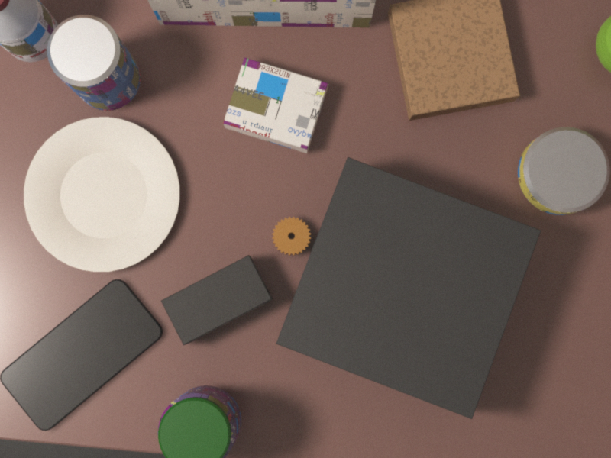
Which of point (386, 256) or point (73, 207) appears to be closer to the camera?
point (386, 256)

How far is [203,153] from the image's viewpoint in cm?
102.6

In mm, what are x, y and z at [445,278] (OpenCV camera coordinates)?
(129, 45, 933)

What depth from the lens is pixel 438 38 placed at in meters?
1.005

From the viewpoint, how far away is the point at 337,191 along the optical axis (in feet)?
3.080

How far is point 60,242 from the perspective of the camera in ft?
3.304

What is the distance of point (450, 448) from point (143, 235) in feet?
1.221

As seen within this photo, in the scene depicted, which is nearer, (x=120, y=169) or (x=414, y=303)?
(x=414, y=303)

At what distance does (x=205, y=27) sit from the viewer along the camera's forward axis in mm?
1036

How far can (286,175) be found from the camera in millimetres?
1024

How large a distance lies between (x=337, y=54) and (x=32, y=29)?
0.302 m

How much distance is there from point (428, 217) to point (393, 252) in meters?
0.046

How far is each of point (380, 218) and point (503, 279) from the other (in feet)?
0.415

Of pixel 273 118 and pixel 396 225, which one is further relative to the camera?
pixel 273 118

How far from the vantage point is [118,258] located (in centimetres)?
100.5

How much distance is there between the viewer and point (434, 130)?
102.8cm

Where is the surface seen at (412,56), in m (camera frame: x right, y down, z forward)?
(0.106, -0.172, 1.003)
